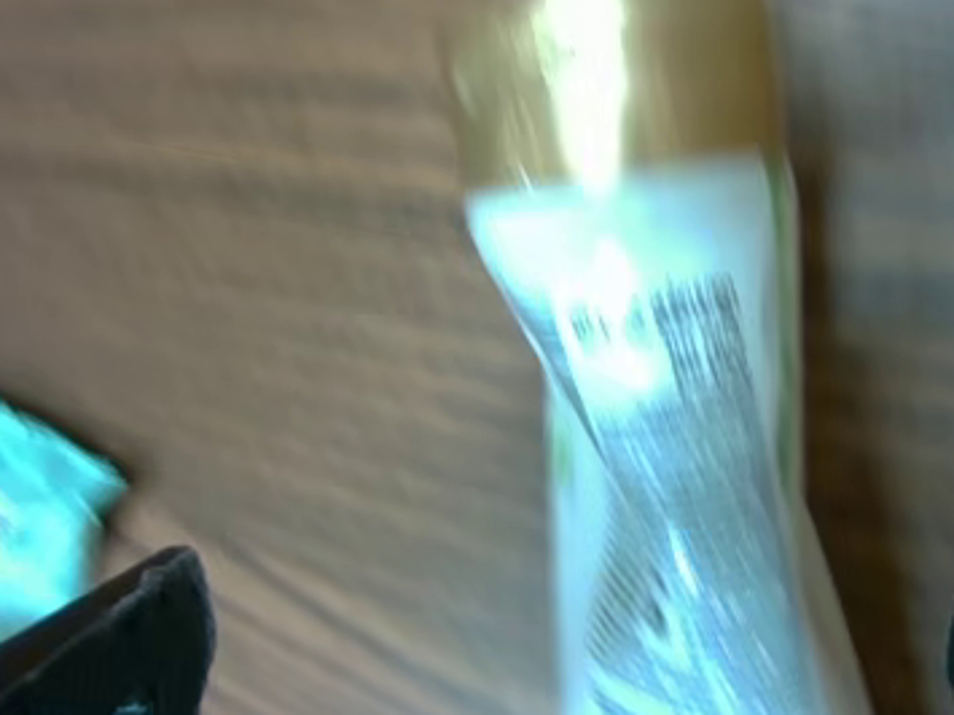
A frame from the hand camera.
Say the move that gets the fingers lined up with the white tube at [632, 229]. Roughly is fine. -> Shift 1 centimetre to the right and 3 centimetres up.
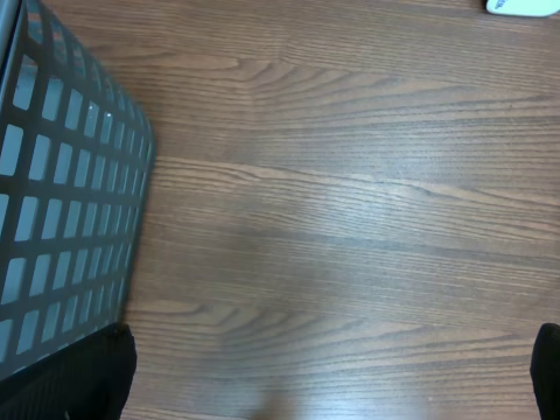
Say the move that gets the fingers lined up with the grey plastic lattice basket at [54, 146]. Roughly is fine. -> Shift 17 centimetres to the left and 1 centimetre up.
